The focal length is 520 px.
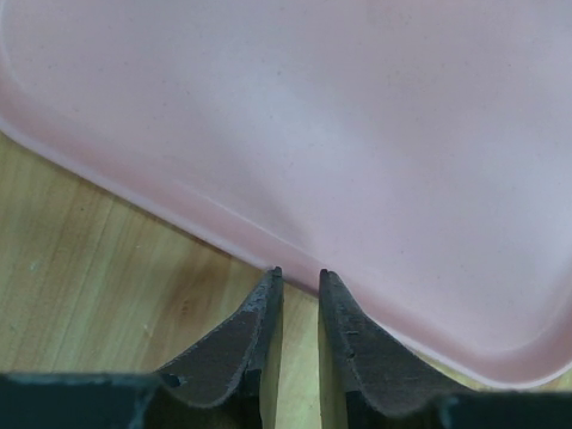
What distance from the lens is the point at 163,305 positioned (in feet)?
0.523

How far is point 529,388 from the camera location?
182 mm

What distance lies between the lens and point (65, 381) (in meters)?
0.035

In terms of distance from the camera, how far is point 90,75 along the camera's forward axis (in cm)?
14.6

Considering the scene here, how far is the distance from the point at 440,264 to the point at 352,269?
0.102 ft

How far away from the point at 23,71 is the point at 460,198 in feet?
0.452

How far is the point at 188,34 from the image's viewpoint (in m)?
0.149

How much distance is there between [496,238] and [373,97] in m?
0.066

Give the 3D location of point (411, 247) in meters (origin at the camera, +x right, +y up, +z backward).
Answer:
(0.042, -0.011, -0.171)

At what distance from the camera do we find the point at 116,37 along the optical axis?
14.6 centimetres

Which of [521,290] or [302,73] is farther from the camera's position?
[521,290]

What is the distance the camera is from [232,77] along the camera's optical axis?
15.3 cm

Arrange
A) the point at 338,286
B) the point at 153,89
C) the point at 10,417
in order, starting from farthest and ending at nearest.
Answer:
the point at 153,89 > the point at 338,286 > the point at 10,417

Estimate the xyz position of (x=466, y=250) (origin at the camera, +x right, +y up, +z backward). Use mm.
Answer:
(62, -12, -175)

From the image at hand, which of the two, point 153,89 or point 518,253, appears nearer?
point 153,89

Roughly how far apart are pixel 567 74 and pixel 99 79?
15.1cm

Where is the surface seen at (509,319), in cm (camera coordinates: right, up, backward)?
(8.1, -3.8, -18.3)

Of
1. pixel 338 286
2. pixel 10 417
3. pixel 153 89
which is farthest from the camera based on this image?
pixel 153 89

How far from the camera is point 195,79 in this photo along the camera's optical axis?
0.151 meters

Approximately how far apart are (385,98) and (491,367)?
103 millimetres

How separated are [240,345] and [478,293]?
0.382 feet

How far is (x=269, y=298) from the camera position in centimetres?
11.7

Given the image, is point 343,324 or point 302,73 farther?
point 302,73
